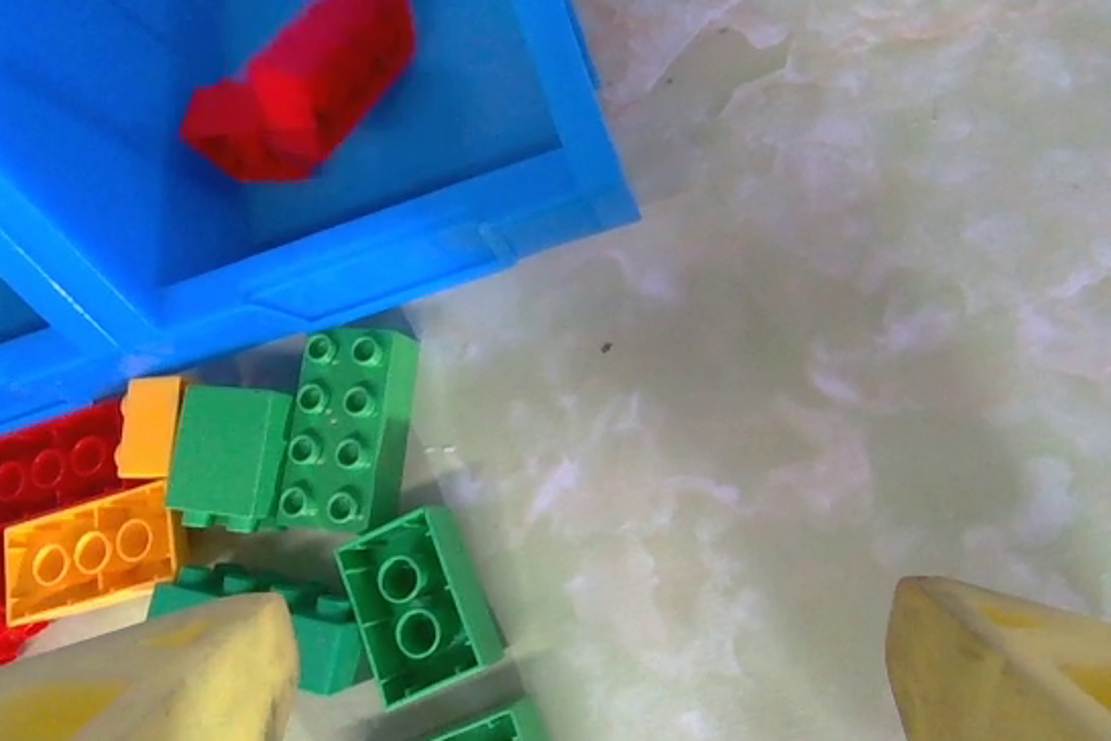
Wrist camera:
After a left-right mirror of this image, would the red bricks sit in the right or left half?
=> right
If you cut the photo in half but wanted to keep the red bricks, which half would you throw away, left or right?
=> right
